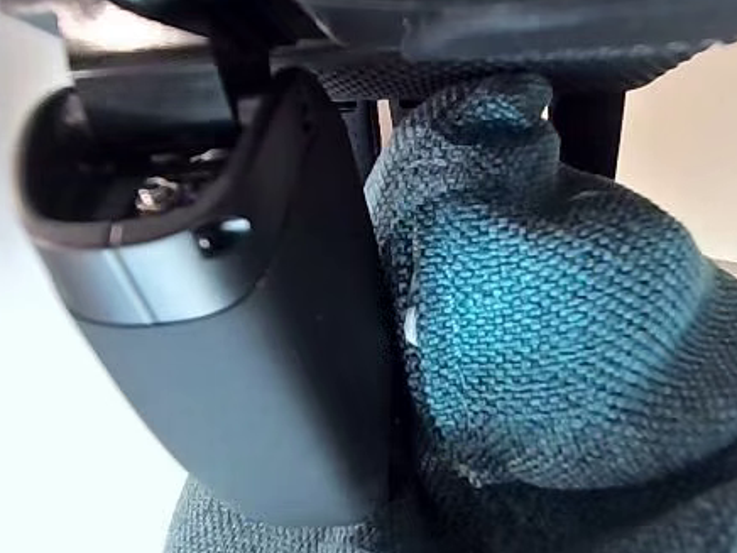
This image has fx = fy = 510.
**How far do you reckon point (367, 528) is from point (335, 323)? I need it in centimetres. Roughly is fine.**
3cm

**Please report the distance between the lens and point (345, 183). I need it in centimetres. Roughly is fine.**
7cm

**need distance point (345, 183) to point (325, 428)
I need it in centimetres. Roughly is fine.**
3cm

**From point (506, 244), how far is point (188, 355)? I need it in centimetres. Roughly is fine.**
4cm

**What depth would a depth sensor at the camera report for point (335, 323)? I need it in centimetres. Roughly is fine.**
7cm

**Find the depth of point (367, 528). I need it in centimetres. Roughly is fine.**
8cm

